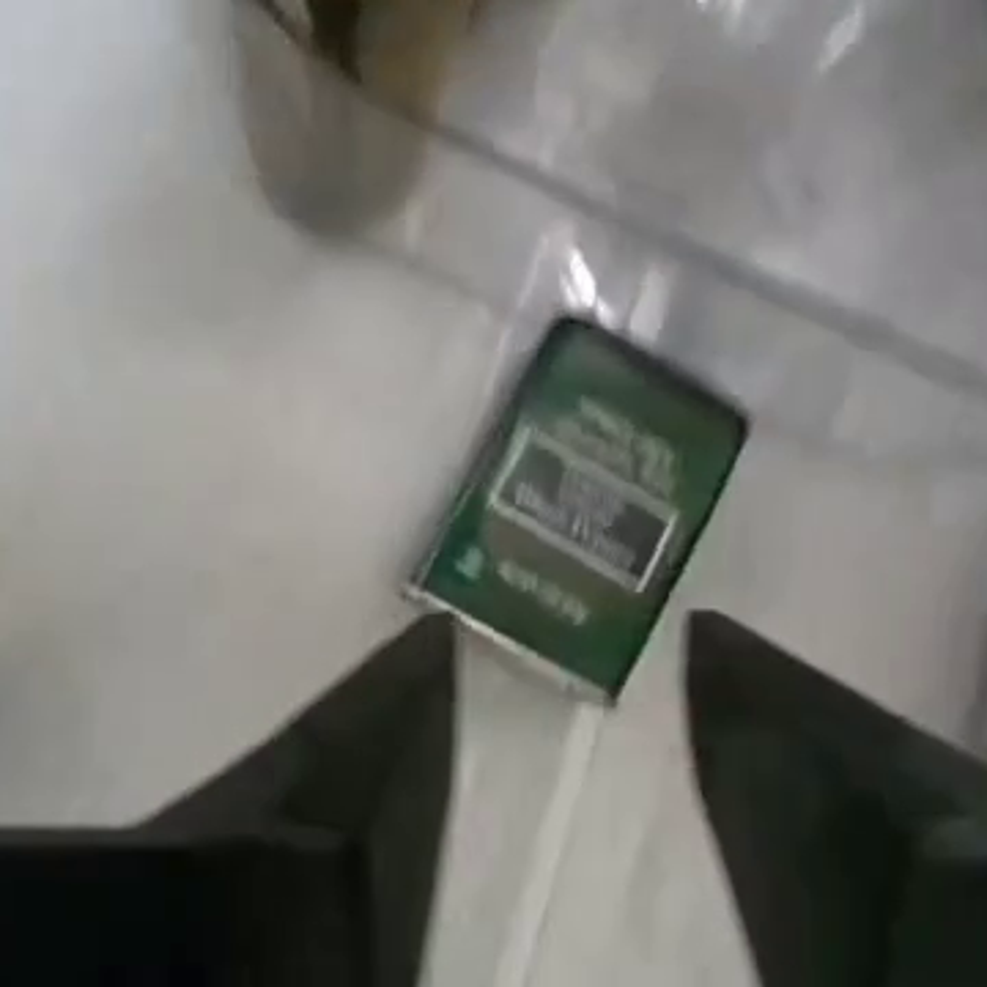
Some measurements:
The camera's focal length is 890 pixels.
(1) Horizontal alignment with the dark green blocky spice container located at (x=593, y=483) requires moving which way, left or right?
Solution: Right, that's it.
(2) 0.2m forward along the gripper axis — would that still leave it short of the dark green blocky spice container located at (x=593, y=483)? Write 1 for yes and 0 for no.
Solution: 0
